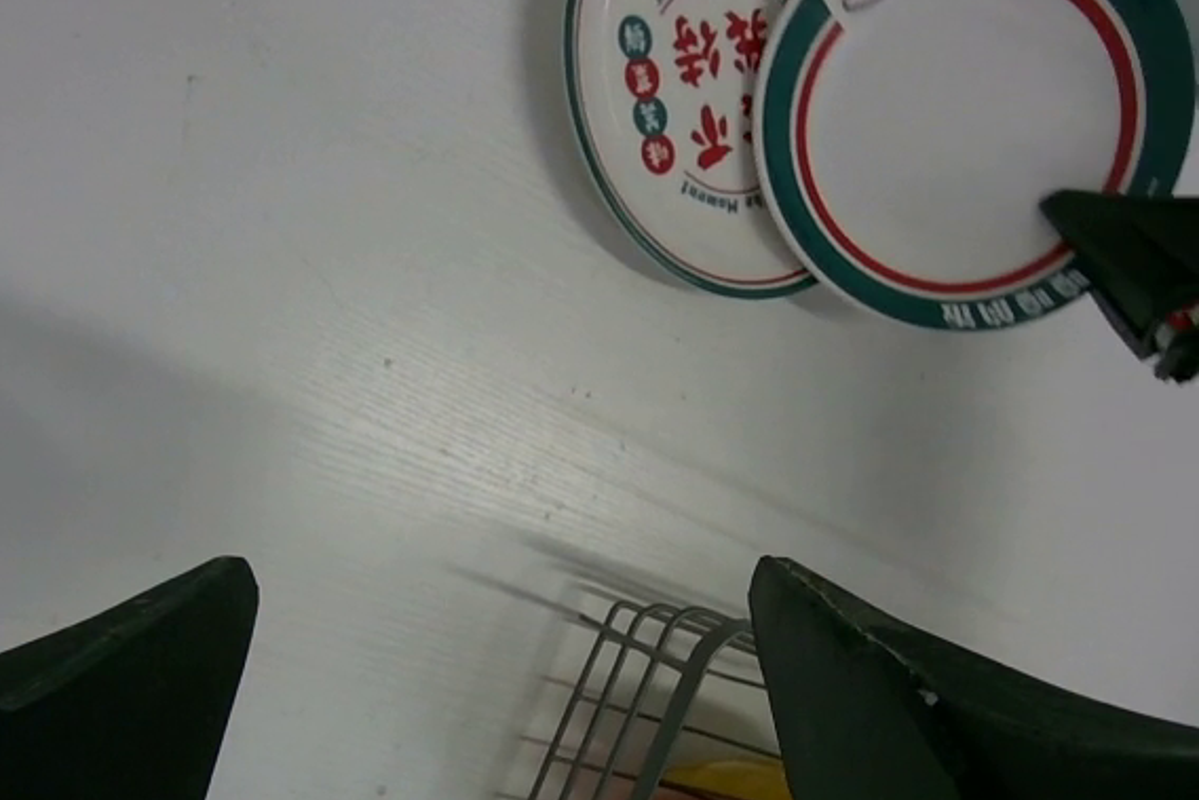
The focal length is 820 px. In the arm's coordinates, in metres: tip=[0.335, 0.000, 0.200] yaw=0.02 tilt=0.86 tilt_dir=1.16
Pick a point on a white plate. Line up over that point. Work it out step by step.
White plate: pixel (925, 112)
Going straight down, the gripper lands at: (303, 464)
Offset right in the image ≈ 0.291 m
Offset up in the image ≈ 0.156 m
Image right, in the arm's axes = (cos(yaw), sin(yaw)) = (cos(0.02), sin(0.02)) = (1.000, 0.020)
Image up, in the arm's axes = (-sin(yaw), cos(yaw)) = (-0.020, 1.000)
Move = offset right × image right + offset up × image up = 0.291 × (1.000, 0.020) + 0.156 × (-0.020, 1.000) = (0.288, 0.162) m
New position = tip + move = (0.335, 0.000) + (0.288, 0.162) = (0.623, 0.162) m
Length of the move = √(0.288² + 0.162²) = 0.330 m
Lined up to begin with (within 0.02 m)? 0.330 ≥ 0.02, so no
